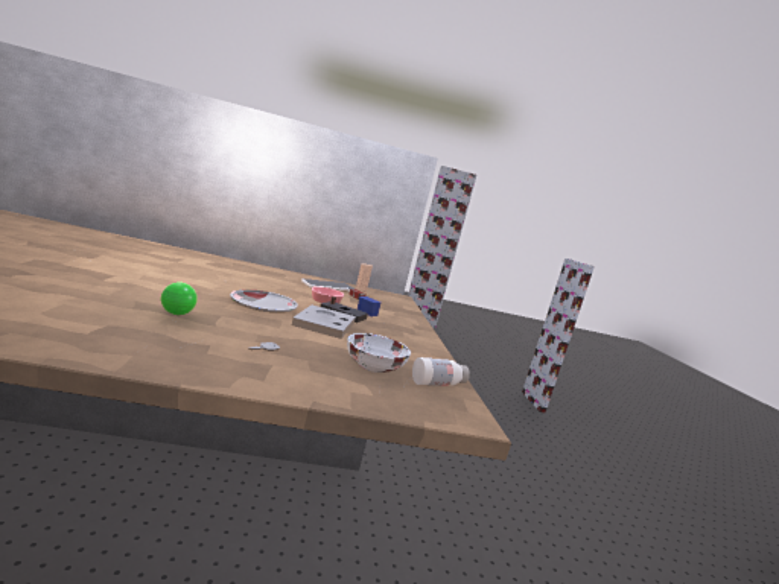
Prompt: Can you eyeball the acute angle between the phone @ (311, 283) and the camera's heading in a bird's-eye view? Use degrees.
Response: 53 degrees.

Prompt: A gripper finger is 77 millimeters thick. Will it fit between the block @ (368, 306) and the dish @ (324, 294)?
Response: Nope.

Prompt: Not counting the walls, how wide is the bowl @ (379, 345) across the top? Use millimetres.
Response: 101 millimeters.

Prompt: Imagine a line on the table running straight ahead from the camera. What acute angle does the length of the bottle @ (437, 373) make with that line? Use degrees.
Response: 66 degrees.

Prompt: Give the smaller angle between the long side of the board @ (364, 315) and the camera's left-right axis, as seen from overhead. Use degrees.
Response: 22 degrees.

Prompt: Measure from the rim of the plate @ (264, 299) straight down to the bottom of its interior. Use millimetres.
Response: 10 millimeters.

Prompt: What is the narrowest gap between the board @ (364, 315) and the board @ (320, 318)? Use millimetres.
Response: 14 millimeters.

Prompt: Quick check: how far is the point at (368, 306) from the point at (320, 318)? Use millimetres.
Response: 197 millimeters.

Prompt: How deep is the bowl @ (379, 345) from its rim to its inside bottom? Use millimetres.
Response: 37 millimeters.

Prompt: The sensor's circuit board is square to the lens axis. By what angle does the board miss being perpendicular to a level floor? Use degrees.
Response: 11 degrees.

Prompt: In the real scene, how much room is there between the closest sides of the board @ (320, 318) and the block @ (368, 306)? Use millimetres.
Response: 97 millimeters.

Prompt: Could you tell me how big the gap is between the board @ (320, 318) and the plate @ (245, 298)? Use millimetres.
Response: 23 millimeters.

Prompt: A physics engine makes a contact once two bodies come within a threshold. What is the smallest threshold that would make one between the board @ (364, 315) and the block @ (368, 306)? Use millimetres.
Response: 32 millimeters.

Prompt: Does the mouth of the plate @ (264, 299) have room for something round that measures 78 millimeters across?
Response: Yep.

